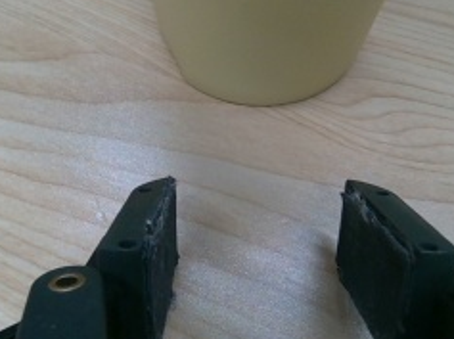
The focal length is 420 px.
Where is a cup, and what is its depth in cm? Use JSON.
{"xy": [263, 29], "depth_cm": 10.6}
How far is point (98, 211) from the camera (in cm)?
11.7
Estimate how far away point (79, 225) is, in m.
0.115
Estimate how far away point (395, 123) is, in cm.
13.2
